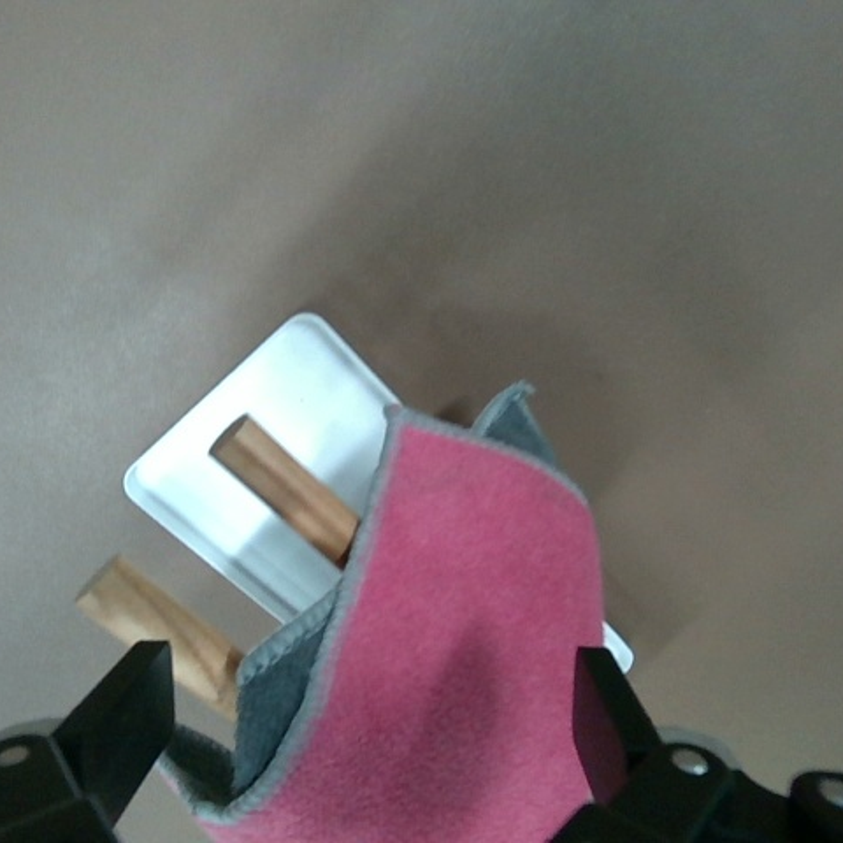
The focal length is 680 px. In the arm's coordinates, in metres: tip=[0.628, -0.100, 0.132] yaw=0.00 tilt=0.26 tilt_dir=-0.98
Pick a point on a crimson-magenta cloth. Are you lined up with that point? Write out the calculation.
Crimson-magenta cloth: at (431, 733)
Where the gripper would land: (375, 686)
Error right in the picture ≈ 0.013 m
Error up in the picture ≈ -0.012 m
Picture right, in the arm's axes = (cos(yaw), sin(yaw)) = (cos(0.00), sin(0.00)) = (1.000, 0.000)
Picture up, in the arm's axes = (-sin(yaw), cos(yaw)) = (0.000, 1.000)
Move = error right · picture right + error up · picture up = 0.013 · (1.000, 0.000) + (-0.012) · (0.000, 1.000) = (0.013, -0.012) m
Goal = tip + move = (0.628, -0.100) + (0.013, -0.012) = (0.641, -0.112) m
Distance to move = √(0.013² + (-0.012)²) = 0.018 m
Lined up (within 0.02 m)? 0.018 < 0.02, so yes
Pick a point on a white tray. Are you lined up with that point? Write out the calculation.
White tray: at (309, 390)
Where the gripper would land: (375, 686)
Error right in the picture ≈ -0.013 m
Error up in the picture ≈ 0.043 m
Picture right, in the arm's axes = (cos(yaw), sin(yaw)) = (cos(0.00), sin(0.00)) = (1.000, 0.000)
Picture up, in the arm's axes = (-sin(yaw), cos(yaw)) = (0.000, 1.000)
Move = error right · picture right + error up · picture up = -0.013 · (1.000, 0.000) + 0.043 · (0.000, 1.000) = (-0.013, 0.043) m
Goal = tip + move = (0.628, -0.100) + (-0.013, 0.043) = (0.615, -0.057) m
Distance to move = √((-0.013)² + 0.043²) = 0.045 m
Lined up (within 0.02 m)? 0.045 ≥ 0.02, so no
